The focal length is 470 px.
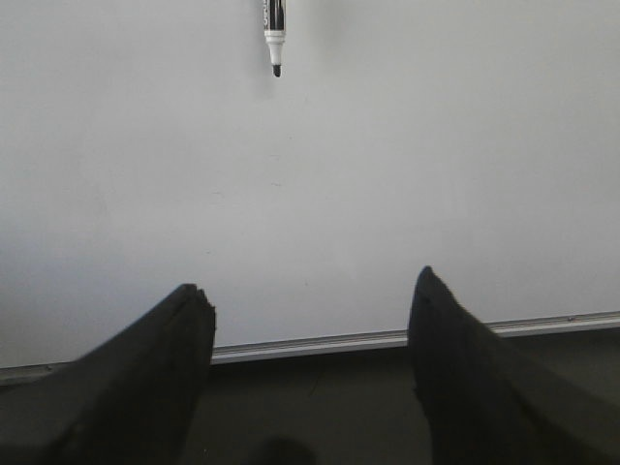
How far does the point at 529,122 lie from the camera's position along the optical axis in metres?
0.372

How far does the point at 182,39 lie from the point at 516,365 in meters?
0.322

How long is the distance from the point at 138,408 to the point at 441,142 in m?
0.335

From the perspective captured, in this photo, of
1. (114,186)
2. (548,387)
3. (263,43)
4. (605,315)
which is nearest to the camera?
(548,387)

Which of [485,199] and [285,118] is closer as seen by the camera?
[285,118]

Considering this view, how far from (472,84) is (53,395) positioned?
0.352 meters

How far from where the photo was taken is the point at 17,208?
381 mm

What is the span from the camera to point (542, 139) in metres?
0.378

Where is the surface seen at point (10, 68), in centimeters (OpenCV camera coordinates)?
(-21.3, -10.1, 33.9)

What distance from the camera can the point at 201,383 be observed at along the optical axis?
4.41 inches

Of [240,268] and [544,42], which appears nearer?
[544,42]

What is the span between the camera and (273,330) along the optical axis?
441 mm

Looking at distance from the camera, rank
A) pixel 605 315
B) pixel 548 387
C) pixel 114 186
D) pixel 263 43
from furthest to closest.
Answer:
pixel 605 315 → pixel 114 186 → pixel 263 43 → pixel 548 387

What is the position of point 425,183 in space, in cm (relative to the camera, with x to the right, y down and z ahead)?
(9.4, -2.2, 38.9)

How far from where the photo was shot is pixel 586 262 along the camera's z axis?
42.5cm

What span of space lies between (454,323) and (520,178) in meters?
0.331

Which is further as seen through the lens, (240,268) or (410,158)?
(240,268)

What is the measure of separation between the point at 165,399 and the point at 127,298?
357 mm

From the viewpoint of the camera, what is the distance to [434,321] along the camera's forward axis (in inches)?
4.08

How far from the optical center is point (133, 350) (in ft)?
0.274

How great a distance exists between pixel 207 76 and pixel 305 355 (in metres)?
0.265

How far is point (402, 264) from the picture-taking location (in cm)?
41.9

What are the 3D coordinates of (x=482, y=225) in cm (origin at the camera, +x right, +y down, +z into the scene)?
(14.6, 1.2, 40.6)
